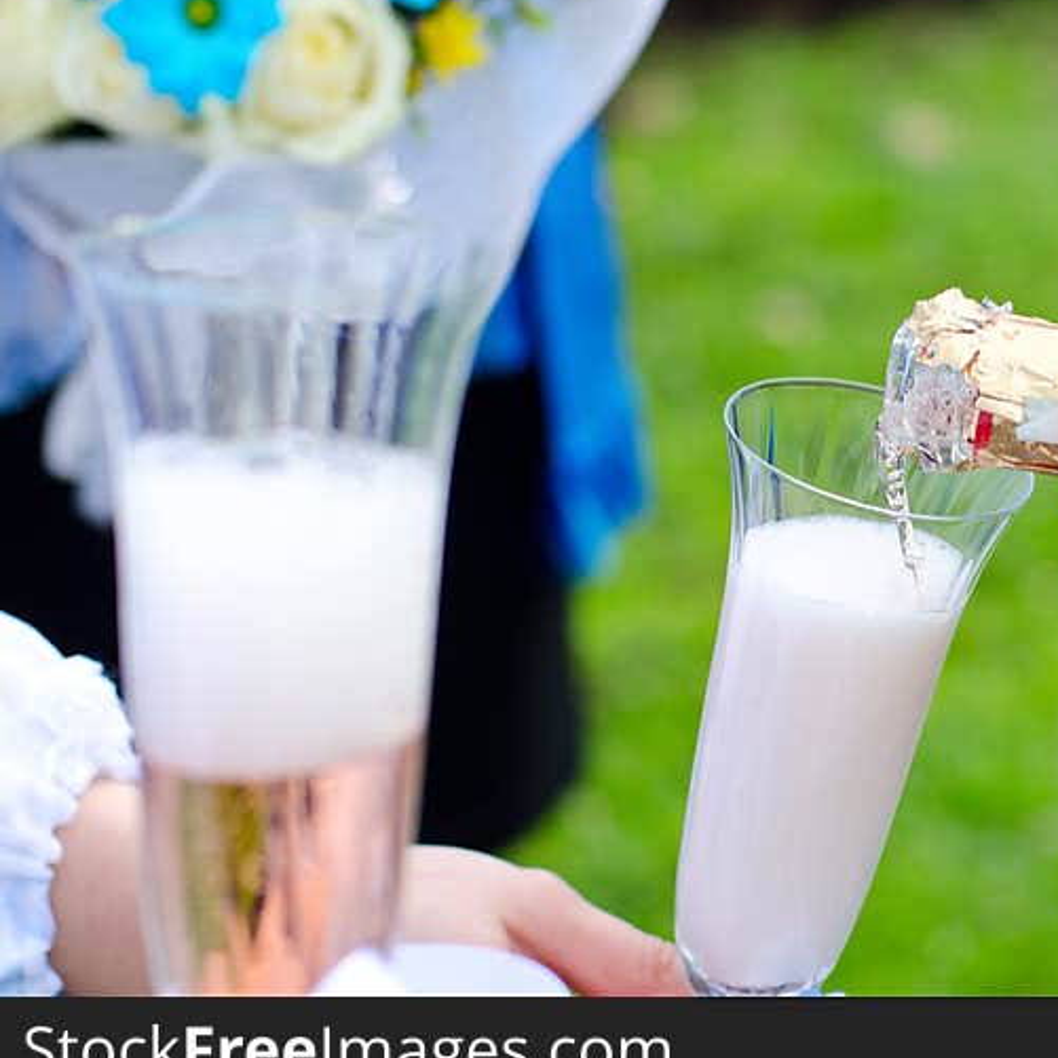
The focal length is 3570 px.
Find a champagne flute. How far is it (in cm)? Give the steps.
Pixel: (816, 678)
Endpoints: (752, 991), (875, 391)
Size in pixels = sqrt((875 - 752)^2 + (991 - 391)^2) = 612 px
Actual size: about 11.3 cm
Depth = focal length * actual size / size in pixels = 3570 * 11.3 / 612 = 65.9 cm
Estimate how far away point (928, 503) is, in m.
0.671
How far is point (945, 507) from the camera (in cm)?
67.3
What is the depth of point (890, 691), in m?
0.655
